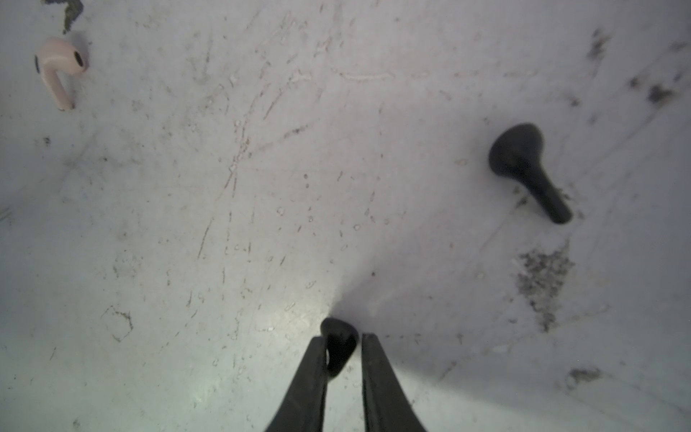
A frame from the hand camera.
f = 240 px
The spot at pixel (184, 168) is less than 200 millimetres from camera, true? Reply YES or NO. YES.
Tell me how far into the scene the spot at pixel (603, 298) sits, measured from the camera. Around 80 millimetres.
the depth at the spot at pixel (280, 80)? Around 101 millimetres.
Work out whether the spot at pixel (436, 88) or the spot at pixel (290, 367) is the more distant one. The spot at pixel (290, 367).
